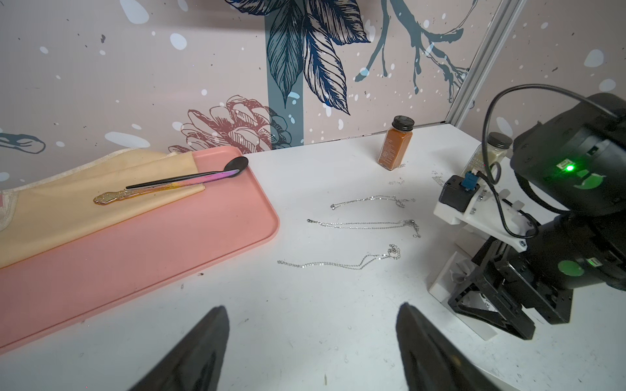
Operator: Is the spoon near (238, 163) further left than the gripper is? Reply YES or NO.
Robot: YES.
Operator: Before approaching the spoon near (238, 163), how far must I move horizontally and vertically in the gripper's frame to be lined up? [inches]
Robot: Go 5.8 in left and 2.6 in down.
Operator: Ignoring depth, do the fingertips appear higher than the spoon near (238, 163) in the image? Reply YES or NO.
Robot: NO.
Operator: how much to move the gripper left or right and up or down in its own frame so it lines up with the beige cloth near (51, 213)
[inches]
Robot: It's 15.1 in left and 3.4 in down.
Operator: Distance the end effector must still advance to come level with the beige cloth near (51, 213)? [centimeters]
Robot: 21.2 cm from the fingertips.
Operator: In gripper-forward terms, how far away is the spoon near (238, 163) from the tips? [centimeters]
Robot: I'd say 35.6 cm.
